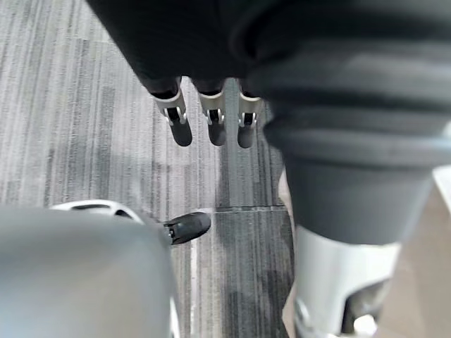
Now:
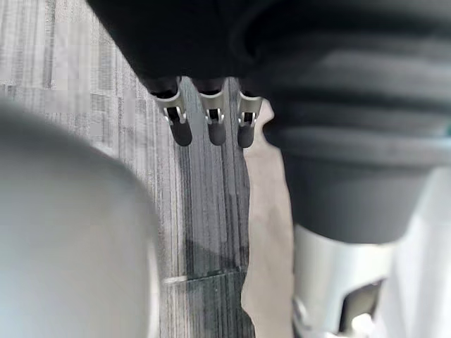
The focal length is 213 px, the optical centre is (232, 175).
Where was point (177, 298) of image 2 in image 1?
[215, 225]
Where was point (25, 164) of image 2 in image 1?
out of view
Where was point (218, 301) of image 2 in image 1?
[252, 234]
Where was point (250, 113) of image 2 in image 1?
on the gripper
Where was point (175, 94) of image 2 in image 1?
on the gripper
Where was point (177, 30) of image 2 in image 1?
on the gripper
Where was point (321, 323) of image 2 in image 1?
on the gripper
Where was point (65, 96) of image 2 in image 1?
hidden
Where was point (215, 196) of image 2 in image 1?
hidden
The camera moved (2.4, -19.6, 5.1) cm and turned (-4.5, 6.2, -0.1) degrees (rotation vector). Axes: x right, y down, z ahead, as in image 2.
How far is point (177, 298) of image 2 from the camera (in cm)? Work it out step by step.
Same point in image 1: (215, 225)
Lens distortion: small
With the camera's turn undone = (215, 225) rotated by (4.5, -6.2, 0.1) degrees = (192, 208)
Shift in y = 208 - 298 = -90 px
Pixels from centre = 208 - 175 = 33 px
Depth = (focal length · move down - pixels from centre · move ahead) / shift = (213 · (-19.6) - 33 · 5.1) / (-90) = (-4174.8 - 168.3) / (-90) = -4343.1 / (-90) = 48.3 cm
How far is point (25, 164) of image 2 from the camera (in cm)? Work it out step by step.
Same point in image 1: out of view, so can't triangulate
Depth by eye ≈ 13.8 cm
